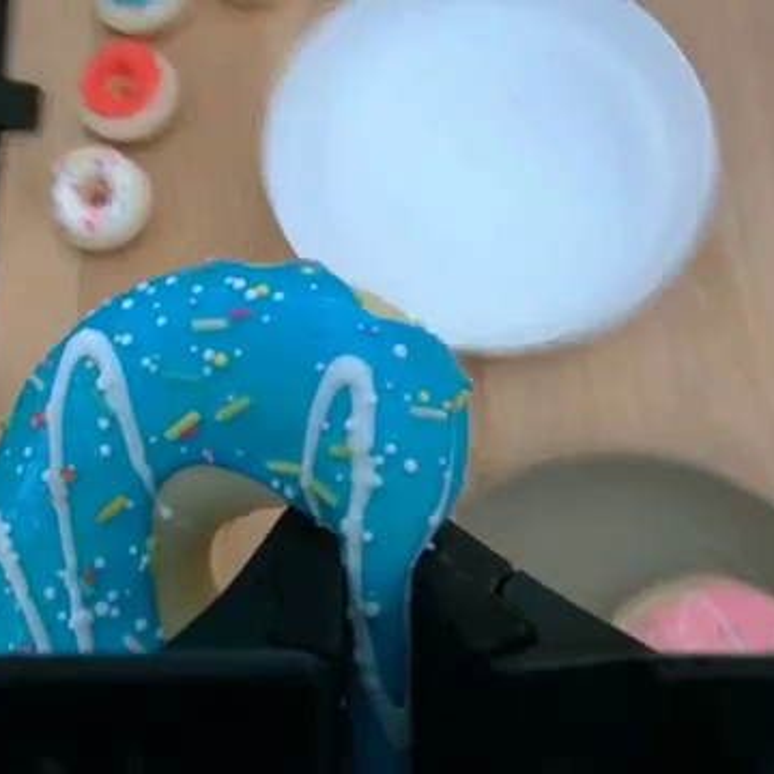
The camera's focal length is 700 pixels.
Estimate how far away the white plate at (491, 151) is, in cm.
29.3
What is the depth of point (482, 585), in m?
0.069
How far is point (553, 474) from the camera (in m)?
0.281
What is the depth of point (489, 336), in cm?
28.8
